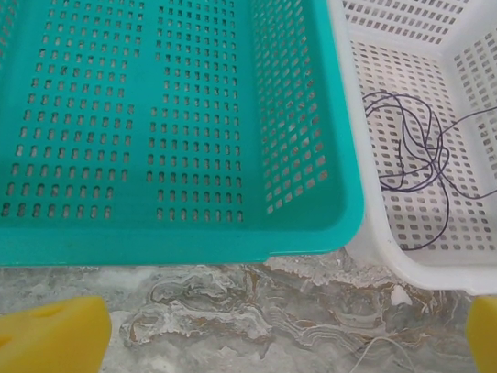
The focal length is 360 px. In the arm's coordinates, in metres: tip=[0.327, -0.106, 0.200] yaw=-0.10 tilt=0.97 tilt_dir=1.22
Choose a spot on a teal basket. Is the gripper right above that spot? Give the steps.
Teal basket: pixel (166, 122)
Spot straight below the gripper: (197, 349)
Offset right in the picture ≈ -0.047 m
Offset up in the picture ≈ 0.174 m
Picture right, in the arm's axes = (cos(yaw), sin(yaw)) = (cos(-0.10), sin(-0.10)) = (0.995, -0.100)
Picture up, in the arm's axes = (-sin(yaw), cos(yaw)) = (0.100, 0.995)
Move = offset right × picture right + offset up × picture up = -0.047 × (0.995, -0.100) + 0.174 × (0.100, 0.995) = (-0.029, 0.178) m
Target = tip + move = (0.327, -0.106) + (-0.029, 0.178) = (0.298, 0.072) m
Distance to move = √((-0.029)² + 0.178²) = 0.180 m
Lined up (within 0.02 m)? 0.180 ≥ 0.02, so no
